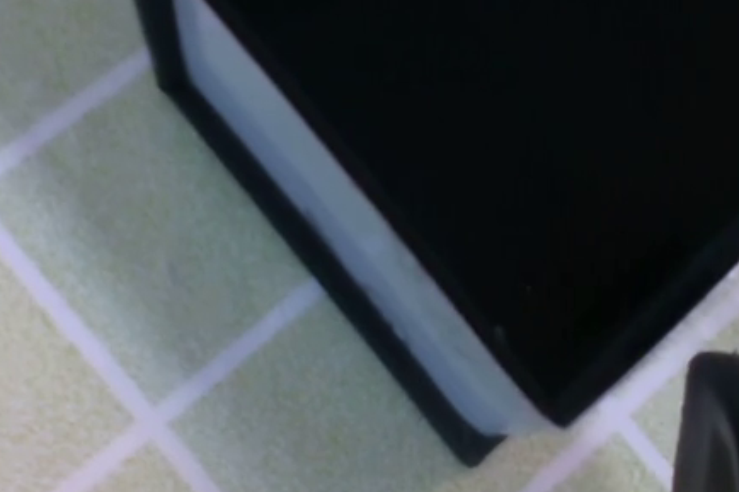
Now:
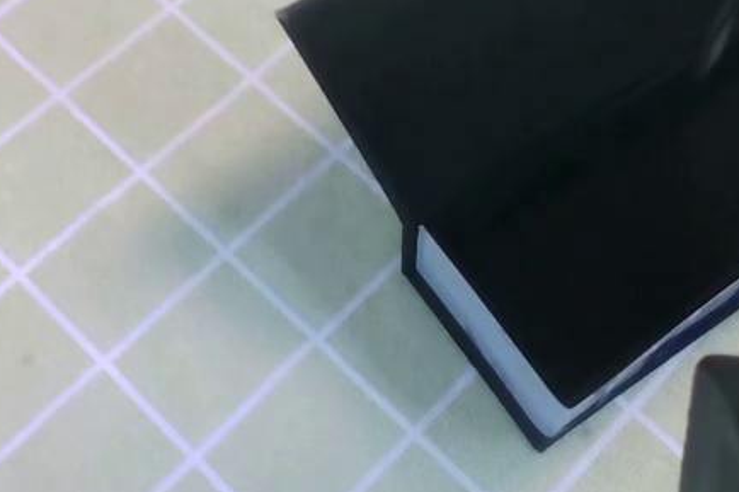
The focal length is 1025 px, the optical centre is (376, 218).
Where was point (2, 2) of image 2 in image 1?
out of view
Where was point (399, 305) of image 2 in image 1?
[158, 137]
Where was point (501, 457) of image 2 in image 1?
[336, 488]
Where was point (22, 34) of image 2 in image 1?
out of view
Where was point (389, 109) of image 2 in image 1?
out of view
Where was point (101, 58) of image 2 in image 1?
out of view
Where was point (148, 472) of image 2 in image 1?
out of view
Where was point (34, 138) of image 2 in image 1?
out of view
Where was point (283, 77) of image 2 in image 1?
out of view
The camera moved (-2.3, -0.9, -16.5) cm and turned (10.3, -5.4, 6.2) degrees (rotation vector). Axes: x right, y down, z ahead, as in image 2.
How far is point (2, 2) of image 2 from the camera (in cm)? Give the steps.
Same point in image 1: out of view, so can't triangulate
Depth by eye ~ 35.5 cm
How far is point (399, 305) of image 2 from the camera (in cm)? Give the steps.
Same point in image 1: (158, 137)
Lens distortion: small
With the camera's turn undone = (158, 137) rotated by (-10.3, 5.4, -6.2) degrees = (259, 340)
Shift in x = 259 - 399 = -140 px
Pixels from centre = 259 - 376 = -117 px
Depth = (focal length * move right - pixels from centre * move ahead) / shift = (1025 * (-2.3) - (-117) * (-16.5)) / (-140) = (-2357.5 - 1930.5) / (-140) = -4288 / (-140) = 30.6 cm
